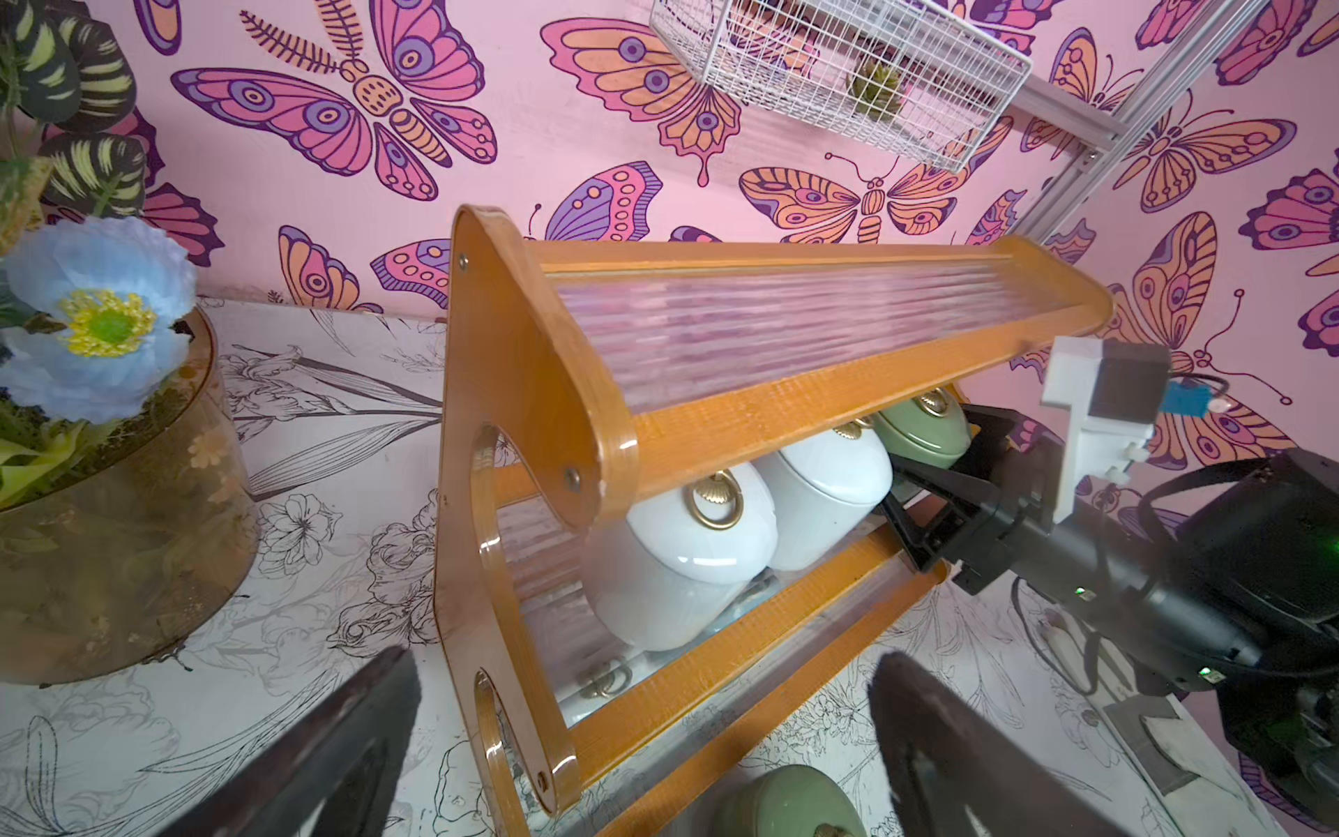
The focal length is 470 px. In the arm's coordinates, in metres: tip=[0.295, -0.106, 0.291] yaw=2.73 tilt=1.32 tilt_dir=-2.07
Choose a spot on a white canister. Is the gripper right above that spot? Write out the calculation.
White canister: pixel (667, 565)
Spot straight below the gripper: (542, 806)
Error right in the image ~ 0.026 m
Error up in the image ~ 0.060 m
Image right, in the arm's axes = (cos(yaw), sin(yaw)) = (cos(2.73), sin(2.73)) = (-0.916, 0.400)
Image up, in the arm's axes = (-sin(yaw), cos(yaw)) = (-0.400, -0.916)
Move = error right * image right + error up * image up = 0.026 * (-0.916, 0.400) + 0.060 * (-0.400, -0.916) = (-0.048, -0.045) m
Goal = tip + move = (0.295, -0.106) + (-0.048, -0.045) = (0.247, -0.151) m
Distance to move = sqrt((-0.048)**2 + (-0.045)**2) = 0.066 m
Lined up (within 0.02 m)? 0.066 >= 0.02, so no
